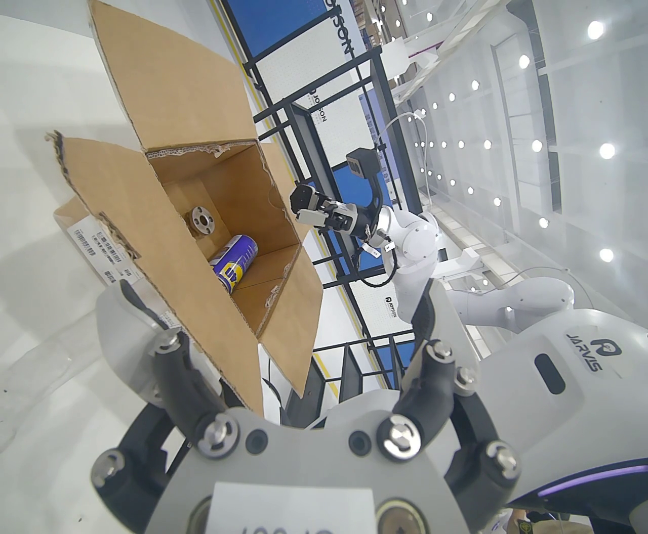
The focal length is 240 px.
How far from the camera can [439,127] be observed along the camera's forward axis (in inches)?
209.43

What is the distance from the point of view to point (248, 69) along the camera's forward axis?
2.666 meters

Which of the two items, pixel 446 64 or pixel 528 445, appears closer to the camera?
pixel 528 445

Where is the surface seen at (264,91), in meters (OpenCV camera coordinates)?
(-0.524, -2.093, 2.741)

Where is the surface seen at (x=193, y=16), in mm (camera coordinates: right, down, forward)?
(-1009, -2221, 1925)

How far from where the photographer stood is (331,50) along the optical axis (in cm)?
244.1

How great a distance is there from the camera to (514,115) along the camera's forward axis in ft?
12.085

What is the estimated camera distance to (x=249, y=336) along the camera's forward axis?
0.889 ft

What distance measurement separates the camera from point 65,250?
26.2 centimetres

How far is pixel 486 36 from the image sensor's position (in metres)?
3.457

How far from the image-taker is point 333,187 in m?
1.254

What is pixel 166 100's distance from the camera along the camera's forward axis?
24.0 centimetres

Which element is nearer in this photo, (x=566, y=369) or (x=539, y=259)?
(x=566, y=369)

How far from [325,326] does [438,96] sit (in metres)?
5.483

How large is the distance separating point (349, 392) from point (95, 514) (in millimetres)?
1541

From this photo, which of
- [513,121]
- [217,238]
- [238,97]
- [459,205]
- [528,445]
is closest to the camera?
[528,445]

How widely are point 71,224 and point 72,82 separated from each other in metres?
0.234

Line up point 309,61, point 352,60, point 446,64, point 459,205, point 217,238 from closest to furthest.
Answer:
point 217,238 → point 352,60 → point 309,61 → point 446,64 → point 459,205

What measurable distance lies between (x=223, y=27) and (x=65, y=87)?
10.568ft

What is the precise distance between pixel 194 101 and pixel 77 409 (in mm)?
368

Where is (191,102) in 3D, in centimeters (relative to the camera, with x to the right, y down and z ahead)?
(-14.1, -20.2, 27.9)

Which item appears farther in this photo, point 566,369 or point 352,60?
point 352,60

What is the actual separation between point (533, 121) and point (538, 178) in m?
0.882
